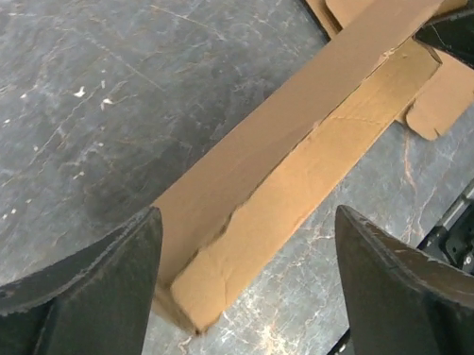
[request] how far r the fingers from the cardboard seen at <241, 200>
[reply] 6cm.
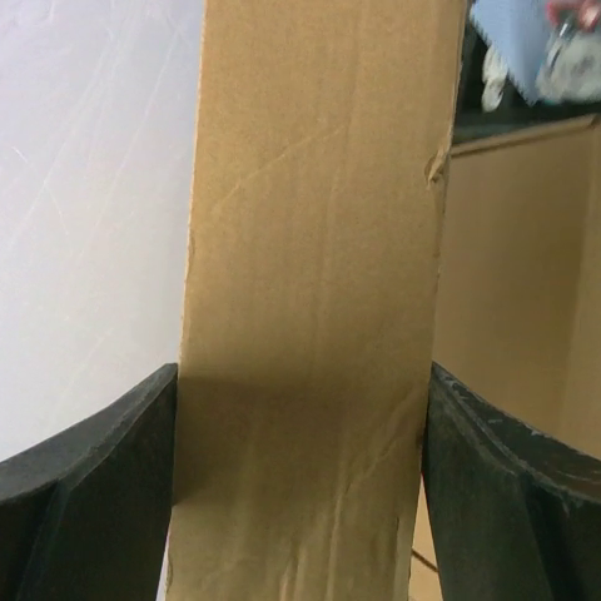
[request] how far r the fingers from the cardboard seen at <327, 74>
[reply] 8cm.
